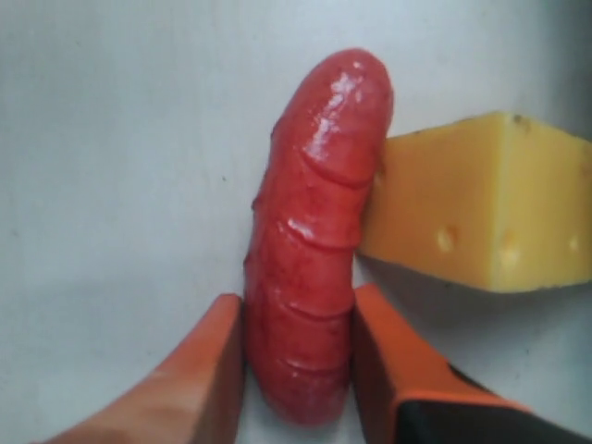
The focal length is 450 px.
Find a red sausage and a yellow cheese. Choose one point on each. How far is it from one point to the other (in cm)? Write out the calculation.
Red sausage: pixel (319, 185), depth ≈ 10.3 cm
Yellow cheese: pixel (472, 204), depth ≈ 9.1 cm
Difference across the image ≈ 3.0 cm
Depth difference = 10.3 − 9.1 = 1.2 cm
Distance = √(difference across the image² + depth difference²) = √(3.0² + 1.2²) = 3.2 cm
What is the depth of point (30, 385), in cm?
13.1
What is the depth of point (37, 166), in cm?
13.3
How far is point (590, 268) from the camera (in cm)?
10.8
